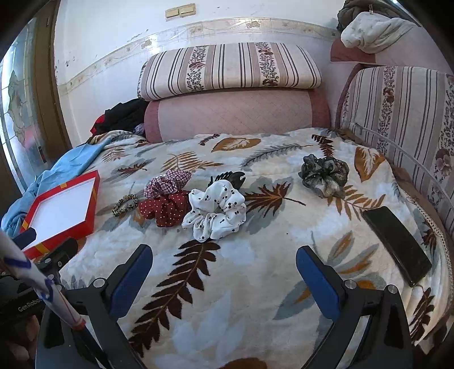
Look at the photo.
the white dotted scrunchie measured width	6.3 centimeters
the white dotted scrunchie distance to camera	22.7 centimeters
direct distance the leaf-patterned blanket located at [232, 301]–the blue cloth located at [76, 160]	83.7 centimeters
